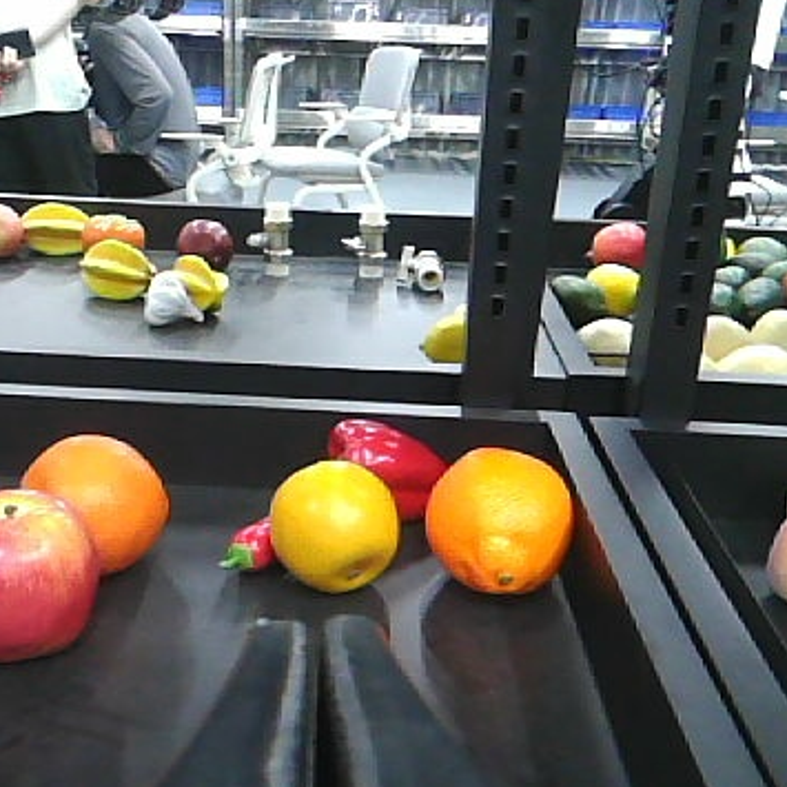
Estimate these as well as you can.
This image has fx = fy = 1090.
If the lemon and the dark red apple traded places, would the dark red apple end up to the left or right of the lemon?
Answer:
Right
Which side of the lemon is the inner side, facing the dark red apple, in the image, left or right?
Answer:
Left
For a loop over y counting up from 0 in top-left-origin pixel coordinates, which is reached first, the lemon or the dark red apple?
Answer:
The dark red apple
A caption banner slides in from one edge of the photo. From which edge, bottom or top, must it come to cover the lemon before the dark red apple?
Answer:
Bottom
Which fits the blank to make this false, farther from or closer to: 'the lemon is ___ the camera than the dark red apple'?
Answer:
Farther from
